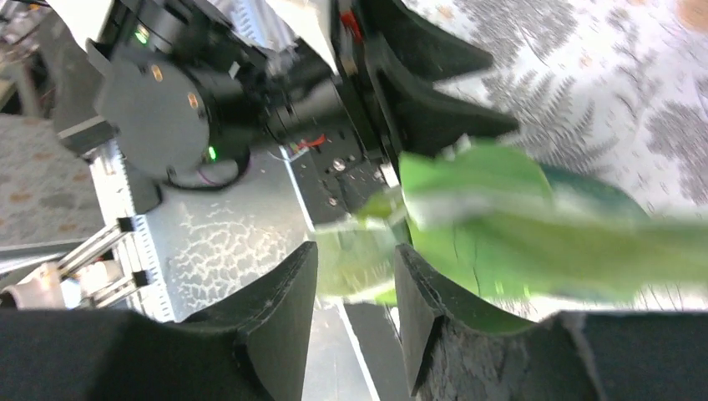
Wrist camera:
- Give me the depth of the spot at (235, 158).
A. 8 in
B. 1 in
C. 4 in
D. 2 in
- A
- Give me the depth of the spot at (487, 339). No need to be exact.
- 2 in
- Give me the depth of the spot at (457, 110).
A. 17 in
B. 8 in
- B
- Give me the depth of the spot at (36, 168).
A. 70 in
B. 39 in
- A
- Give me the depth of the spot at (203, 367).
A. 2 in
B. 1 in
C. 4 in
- A
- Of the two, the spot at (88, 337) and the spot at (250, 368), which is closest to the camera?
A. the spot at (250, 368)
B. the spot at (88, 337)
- B
